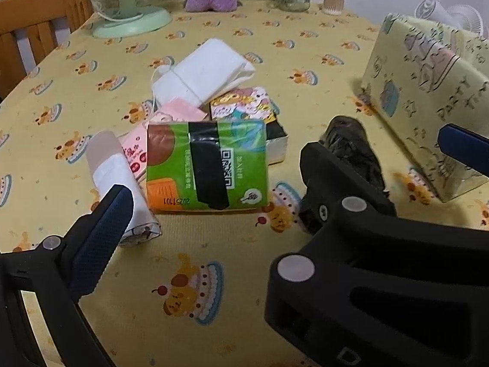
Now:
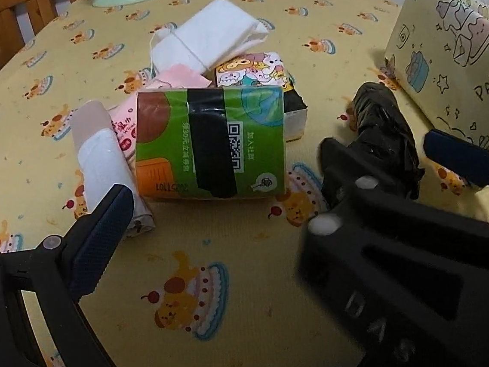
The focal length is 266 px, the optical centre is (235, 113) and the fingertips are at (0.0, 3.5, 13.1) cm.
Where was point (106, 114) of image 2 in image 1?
[116, 141]
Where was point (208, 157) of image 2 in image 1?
[205, 177]
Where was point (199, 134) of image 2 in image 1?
[198, 158]
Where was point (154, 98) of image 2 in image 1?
[161, 130]
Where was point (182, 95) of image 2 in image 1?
[184, 127]
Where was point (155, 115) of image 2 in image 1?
[162, 143]
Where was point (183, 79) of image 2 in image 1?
[182, 112]
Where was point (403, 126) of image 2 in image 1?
[369, 155]
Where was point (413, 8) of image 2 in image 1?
[385, 41]
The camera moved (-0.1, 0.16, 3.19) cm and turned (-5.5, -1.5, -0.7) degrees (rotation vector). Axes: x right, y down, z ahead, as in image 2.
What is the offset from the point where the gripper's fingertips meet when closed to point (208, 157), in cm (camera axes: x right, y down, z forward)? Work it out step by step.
In image 1: (205, 177)
Lens distortion: small
Corrected for the turn = (205, 177) rotated by (5.5, 1.5, 0.7) degrees = (212, 150)
Shift in y = 150 - 157 = -7 px, too small to triangulate
Estimated depth ≈ 12.0 cm
Right of the camera = (x - centre x) * depth / focal length = (208 - 235) * 12.0 / 266 = -1.2 cm
Down from the camera = (y - centre y) * depth / focal length = (157 - 113) * 12.0 / 266 = 2.0 cm
Offset = (right, down, depth) - fingertips = (-1.2, 2.0, 12.0) - (0.0, 3.5, 13.1) = (-1.2, -1.5, -1.1) cm
Between the fingers? maybe
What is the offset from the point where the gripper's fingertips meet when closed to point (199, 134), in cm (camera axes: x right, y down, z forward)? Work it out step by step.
In image 1: (198, 158)
Lens distortion: small
Corrected for the turn = (198, 158) rotated by (5.5, 1.5, 0.7) degrees = (205, 132)
Shift in x = 205 - 199 = 6 px, too small to triangulate
Estimated depth ≈ 12.1 cm
Right of the camera = (x - centre x) * depth / focal length = (199 - 235) * 12.1 / 266 = -1.6 cm
Down from the camera = (y - centre y) * depth / focal length = (134 - 113) * 12.1 / 266 = 1.0 cm
Offset = (right, down, depth) - fingertips = (-1.6, 1.0, 12.1) - (0.0, 3.5, 13.1) = (-1.6, -2.5, -1.0) cm
Between the fingers? no
